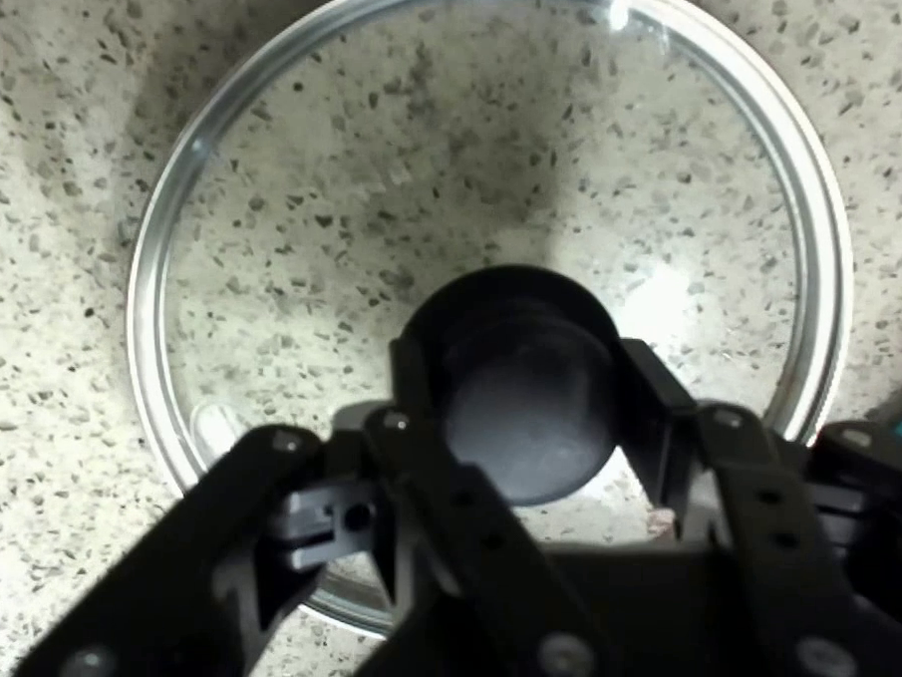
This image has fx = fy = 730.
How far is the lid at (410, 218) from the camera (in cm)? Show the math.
Physical span ~ 18.7 cm
Endpoints: (138, 240), (835, 184)
Apparent span = sqrt((835 - 138)**2 + (240 - 184)**2) = 699 px
Depth = focal length * physical span / apparent span = 730 * 18.7 / 699 = 19.5 cm
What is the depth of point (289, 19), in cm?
18.5
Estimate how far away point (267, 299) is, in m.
0.206
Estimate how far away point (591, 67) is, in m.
0.188
